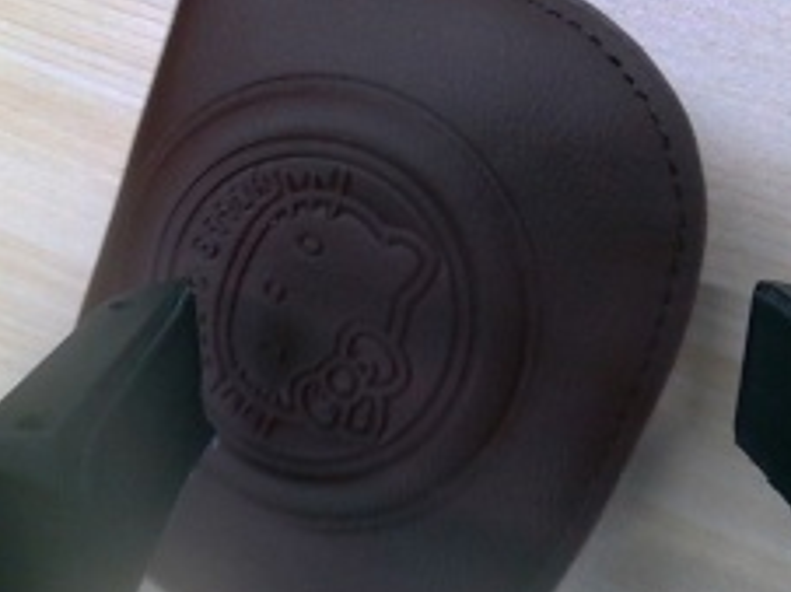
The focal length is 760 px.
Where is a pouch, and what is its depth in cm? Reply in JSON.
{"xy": [414, 292], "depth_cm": 10.3}
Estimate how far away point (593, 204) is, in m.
0.096
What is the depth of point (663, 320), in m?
0.095
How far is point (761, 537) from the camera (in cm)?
12.1
